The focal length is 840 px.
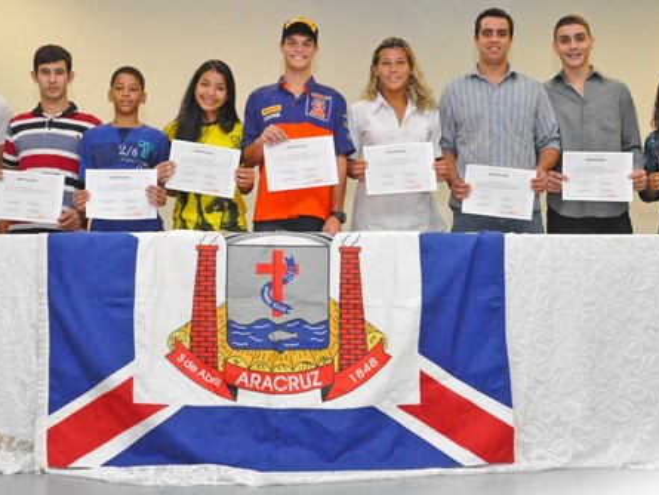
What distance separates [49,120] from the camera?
11.7 feet

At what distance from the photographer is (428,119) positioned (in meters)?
3.53

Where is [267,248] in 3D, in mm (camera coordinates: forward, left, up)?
(2803, 207, -2)

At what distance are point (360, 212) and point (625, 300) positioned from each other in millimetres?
1155

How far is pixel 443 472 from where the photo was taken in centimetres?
271

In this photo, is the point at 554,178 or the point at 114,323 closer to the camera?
the point at 114,323

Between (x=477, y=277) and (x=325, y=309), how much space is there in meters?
0.52

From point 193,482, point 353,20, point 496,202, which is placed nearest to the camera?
point 193,482

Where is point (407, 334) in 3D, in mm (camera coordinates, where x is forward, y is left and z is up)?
(2777, -258, -285)

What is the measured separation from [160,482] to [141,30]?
11.2 feet

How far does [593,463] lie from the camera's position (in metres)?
2.80

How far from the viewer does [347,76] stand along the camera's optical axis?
5331 mm

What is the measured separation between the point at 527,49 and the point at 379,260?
3.06 m

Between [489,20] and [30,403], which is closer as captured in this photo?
[30,403]

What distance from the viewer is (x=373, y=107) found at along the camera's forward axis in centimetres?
355

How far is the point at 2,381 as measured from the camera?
2762 mm

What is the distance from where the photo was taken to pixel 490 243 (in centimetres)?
285

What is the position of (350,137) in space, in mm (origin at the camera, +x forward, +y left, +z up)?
(3454, -85, 452)

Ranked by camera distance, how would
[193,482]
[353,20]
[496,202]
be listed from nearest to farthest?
[193,482] → [496,202] → [353,20]

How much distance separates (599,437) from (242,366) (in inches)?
47.4

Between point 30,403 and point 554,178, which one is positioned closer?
point 30,403

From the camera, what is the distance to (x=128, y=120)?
354cm

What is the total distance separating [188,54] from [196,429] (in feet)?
10.3
